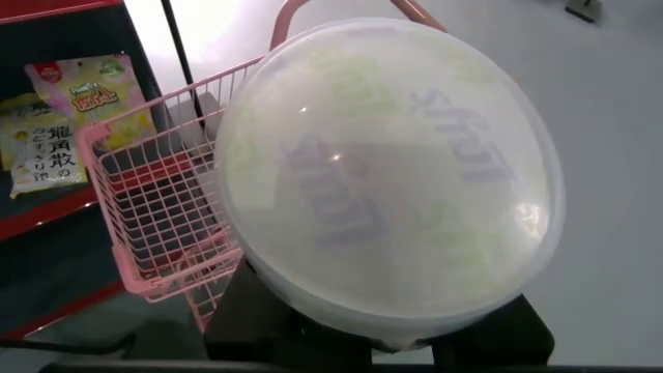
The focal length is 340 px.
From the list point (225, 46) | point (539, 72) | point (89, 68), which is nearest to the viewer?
point (89, 68)

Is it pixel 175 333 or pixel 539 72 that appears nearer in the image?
pixel 175 333

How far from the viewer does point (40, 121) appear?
2.421 ft

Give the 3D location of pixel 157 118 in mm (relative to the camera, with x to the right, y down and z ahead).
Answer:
(-405, -164, 794)

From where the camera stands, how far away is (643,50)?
231.3 cm

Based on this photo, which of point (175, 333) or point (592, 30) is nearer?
point (175, 333)

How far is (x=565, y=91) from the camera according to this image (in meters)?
1.956

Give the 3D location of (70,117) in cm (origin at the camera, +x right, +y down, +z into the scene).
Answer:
(-51.5, -14.1, 67.0)

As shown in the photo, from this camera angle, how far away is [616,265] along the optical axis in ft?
4.695

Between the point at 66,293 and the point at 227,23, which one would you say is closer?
the point at 66,293

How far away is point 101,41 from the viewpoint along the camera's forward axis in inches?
30.76

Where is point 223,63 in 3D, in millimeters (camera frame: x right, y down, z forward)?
(-500, -578, 1571)

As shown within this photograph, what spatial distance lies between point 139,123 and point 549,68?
2.232m

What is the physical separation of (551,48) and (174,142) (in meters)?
2.337

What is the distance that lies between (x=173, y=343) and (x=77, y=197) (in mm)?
536

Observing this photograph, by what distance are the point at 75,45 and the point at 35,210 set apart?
37.5 centimetres

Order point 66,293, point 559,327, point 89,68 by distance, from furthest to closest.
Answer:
1. point 559,327
2. point 66,293
3. point 89,68

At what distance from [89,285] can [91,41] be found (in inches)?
26.22

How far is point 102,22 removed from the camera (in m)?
0.758

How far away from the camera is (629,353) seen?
1243 mm

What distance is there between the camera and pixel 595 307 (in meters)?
1.323

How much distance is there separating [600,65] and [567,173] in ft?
3.369

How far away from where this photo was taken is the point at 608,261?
1.437 metres
